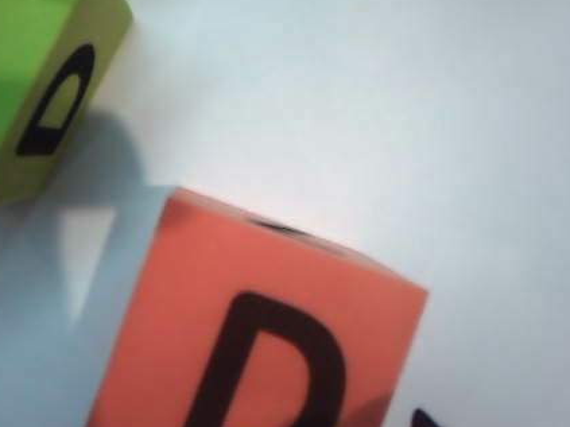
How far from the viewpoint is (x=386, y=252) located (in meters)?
0.163

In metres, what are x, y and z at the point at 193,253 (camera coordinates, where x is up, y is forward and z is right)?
(-0.007, 0.104, -0.016)

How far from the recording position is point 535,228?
16.8 cm

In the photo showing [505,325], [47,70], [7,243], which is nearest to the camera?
[47,70]

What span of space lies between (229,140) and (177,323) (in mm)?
63

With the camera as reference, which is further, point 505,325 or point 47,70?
point 505,325

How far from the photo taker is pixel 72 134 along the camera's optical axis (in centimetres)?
14.7

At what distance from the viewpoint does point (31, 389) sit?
0.152 m

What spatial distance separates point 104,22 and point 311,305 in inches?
2.79

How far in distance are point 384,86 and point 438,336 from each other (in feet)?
0.221

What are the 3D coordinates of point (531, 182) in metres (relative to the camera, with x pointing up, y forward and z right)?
(0.008, 0.167, 0.065)

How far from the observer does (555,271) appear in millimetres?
170

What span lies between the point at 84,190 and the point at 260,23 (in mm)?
61

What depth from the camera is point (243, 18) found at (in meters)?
0.153

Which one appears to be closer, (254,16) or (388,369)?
(388,369)

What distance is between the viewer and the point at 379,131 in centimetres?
16.0

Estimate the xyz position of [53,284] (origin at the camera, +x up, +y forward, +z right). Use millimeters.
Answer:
(-18, 151, -58)

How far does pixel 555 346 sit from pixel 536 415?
19 millimetres

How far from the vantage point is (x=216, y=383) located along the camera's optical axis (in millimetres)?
107

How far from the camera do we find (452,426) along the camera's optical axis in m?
0.169

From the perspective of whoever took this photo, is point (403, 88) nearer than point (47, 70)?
No

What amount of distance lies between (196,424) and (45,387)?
65 mm

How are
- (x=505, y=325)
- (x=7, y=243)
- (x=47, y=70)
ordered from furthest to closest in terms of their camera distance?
1. (x=505, y=325)
2. (x=7, y=243)
3. (x=47, y=70)
